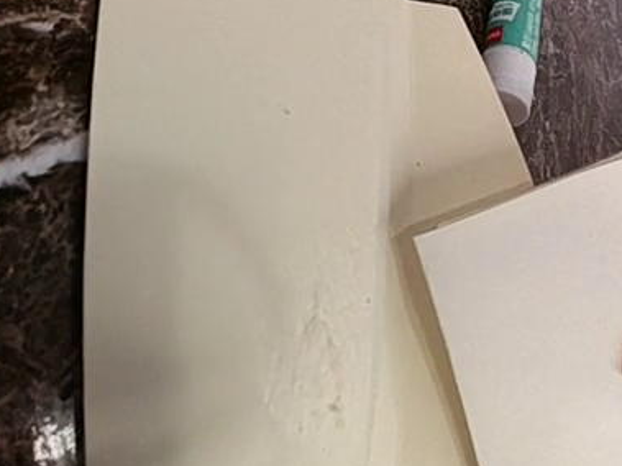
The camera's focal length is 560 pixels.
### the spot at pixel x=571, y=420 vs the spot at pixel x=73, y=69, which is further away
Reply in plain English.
The spot at pixel x=571, y=420, it's more distant.

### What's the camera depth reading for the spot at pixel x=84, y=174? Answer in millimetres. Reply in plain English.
104 millimetres.

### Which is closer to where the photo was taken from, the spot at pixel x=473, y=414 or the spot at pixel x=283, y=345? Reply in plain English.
Going with the spot at pixel x=283, y=345.

